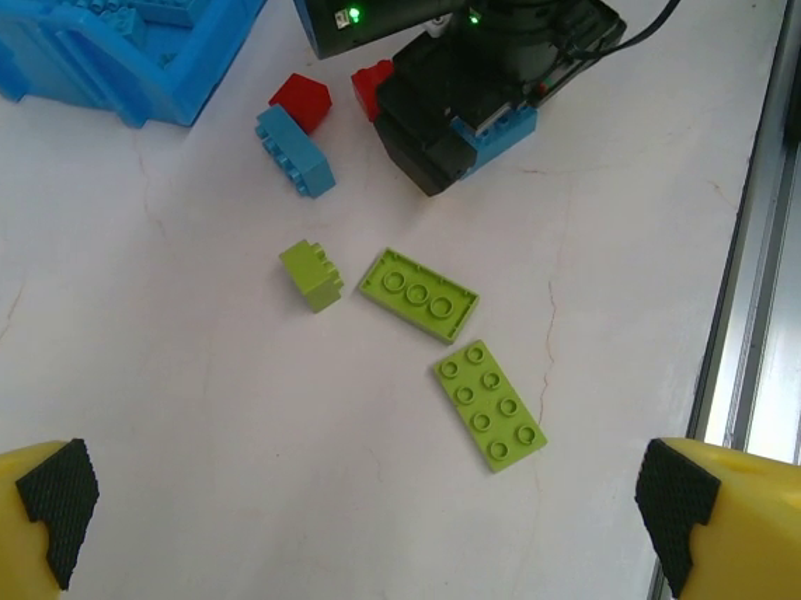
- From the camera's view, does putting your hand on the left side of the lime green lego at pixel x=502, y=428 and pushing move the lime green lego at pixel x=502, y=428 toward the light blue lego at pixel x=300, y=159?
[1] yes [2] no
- 2
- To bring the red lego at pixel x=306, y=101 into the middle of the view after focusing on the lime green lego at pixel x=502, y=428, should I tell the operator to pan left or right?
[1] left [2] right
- 1
